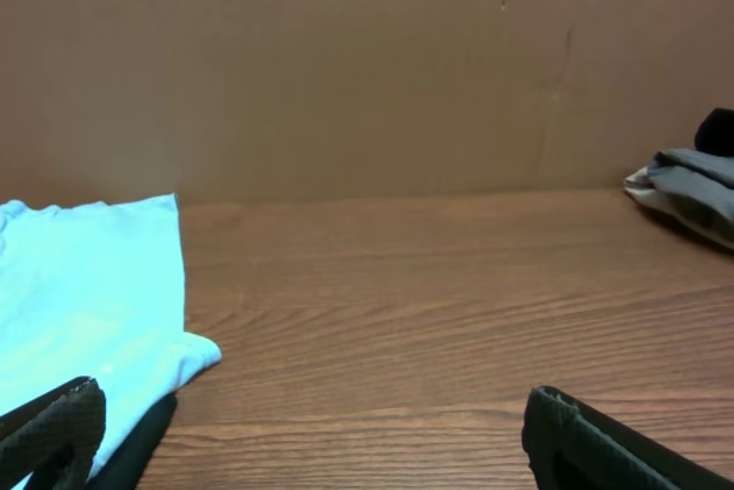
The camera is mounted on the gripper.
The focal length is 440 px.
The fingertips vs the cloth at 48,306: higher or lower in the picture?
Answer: lower
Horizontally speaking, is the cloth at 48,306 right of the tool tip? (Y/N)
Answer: N
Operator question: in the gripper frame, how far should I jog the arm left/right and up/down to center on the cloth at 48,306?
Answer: left by 240mm, then down by 149mm
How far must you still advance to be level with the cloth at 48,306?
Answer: 256mm
